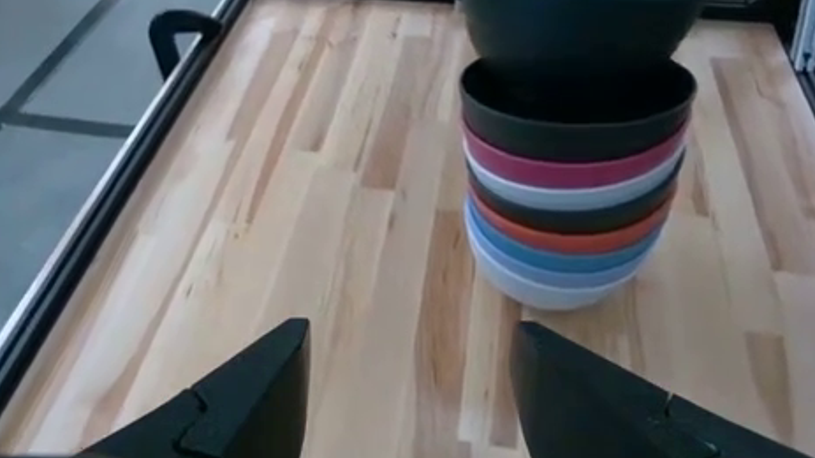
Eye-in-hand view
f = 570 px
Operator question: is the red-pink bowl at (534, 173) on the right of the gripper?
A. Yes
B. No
A. Yes
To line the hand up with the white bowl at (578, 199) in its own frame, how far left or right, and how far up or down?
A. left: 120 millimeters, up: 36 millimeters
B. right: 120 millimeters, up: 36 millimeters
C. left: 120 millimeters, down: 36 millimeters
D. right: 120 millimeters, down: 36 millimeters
D. right: 120 millimeters, down: 36 millimeters
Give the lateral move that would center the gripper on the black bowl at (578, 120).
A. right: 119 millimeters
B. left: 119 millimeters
A. right: 119 millimeters
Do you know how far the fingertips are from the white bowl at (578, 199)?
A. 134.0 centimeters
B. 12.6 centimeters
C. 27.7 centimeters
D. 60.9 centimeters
C. 27.7 centimeters
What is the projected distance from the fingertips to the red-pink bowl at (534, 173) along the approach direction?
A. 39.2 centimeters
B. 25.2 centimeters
B. 25.2 centimeters
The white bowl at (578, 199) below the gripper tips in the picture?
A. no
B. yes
A. no
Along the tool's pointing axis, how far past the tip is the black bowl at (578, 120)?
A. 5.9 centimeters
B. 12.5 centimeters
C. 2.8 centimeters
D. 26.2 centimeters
D. 26.2 centimeters
